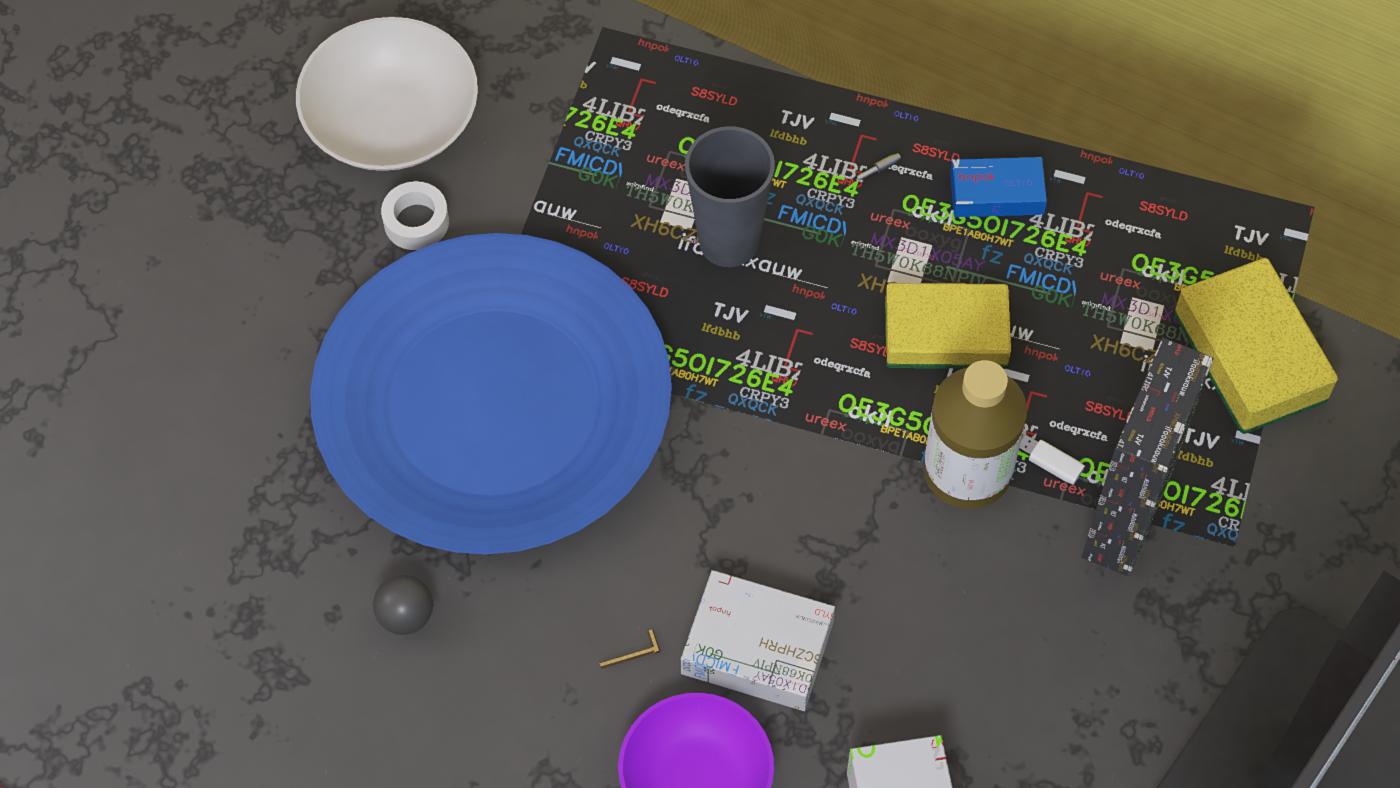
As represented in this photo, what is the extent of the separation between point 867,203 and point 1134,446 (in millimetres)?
385

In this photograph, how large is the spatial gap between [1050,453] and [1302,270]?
2.592 ft

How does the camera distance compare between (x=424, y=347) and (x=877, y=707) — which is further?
(x=424, y=347)

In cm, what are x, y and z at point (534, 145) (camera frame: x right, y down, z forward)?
(-13.1, -19.6, 206.3)

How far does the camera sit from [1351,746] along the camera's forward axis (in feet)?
5.976

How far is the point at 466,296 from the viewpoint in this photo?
199.1 centimetres

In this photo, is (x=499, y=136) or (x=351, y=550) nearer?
(x=351, y=550)

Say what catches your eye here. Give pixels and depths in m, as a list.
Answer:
- sponge [946,325]: 1.955 m
- plug [1051,459]: 1.924 m

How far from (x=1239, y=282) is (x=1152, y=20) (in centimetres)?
51.8

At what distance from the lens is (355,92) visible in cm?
208.2

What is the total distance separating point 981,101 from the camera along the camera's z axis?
2655 millimetres

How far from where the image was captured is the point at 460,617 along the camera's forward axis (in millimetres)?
1880

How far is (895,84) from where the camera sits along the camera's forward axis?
8.883ft

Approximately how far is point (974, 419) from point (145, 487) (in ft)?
2.009

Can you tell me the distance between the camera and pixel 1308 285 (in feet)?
8.640

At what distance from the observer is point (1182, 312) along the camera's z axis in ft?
6.463

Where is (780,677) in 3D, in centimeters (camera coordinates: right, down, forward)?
(5.6, 19.8, 182.5)

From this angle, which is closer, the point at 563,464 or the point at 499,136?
the point at 563,464
